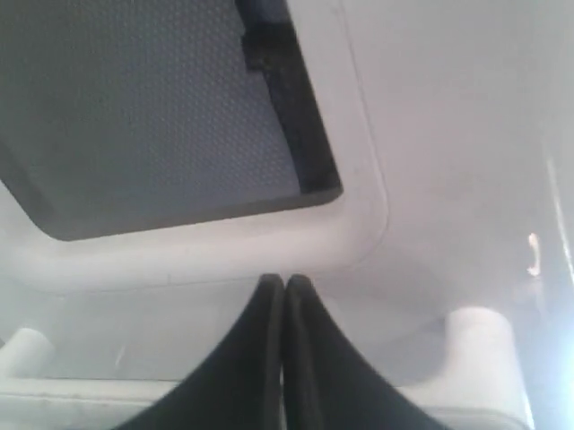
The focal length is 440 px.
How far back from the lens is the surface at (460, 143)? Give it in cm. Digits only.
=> 10.8
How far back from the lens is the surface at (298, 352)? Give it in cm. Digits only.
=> 8.6
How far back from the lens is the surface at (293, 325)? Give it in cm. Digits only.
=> 9.3
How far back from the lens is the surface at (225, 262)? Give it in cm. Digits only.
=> 15.1
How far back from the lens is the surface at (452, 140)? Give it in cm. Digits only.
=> 10.8
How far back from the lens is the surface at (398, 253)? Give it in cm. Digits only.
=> 12.9
